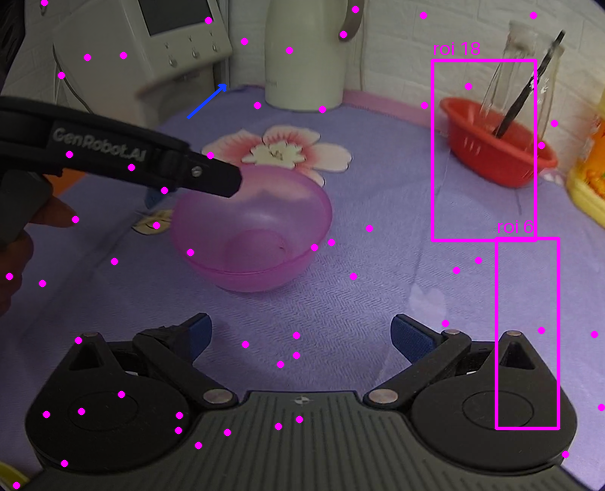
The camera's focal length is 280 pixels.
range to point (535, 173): 253 millimeters
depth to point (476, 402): 47 millimeters
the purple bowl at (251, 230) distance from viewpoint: 211 millimeters
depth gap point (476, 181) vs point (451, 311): 112 millimeters
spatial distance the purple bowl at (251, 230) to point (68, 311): 160 millimeters
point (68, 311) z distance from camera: 152 millimeters
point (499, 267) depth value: 195 millimeters
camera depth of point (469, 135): 267 millimeters
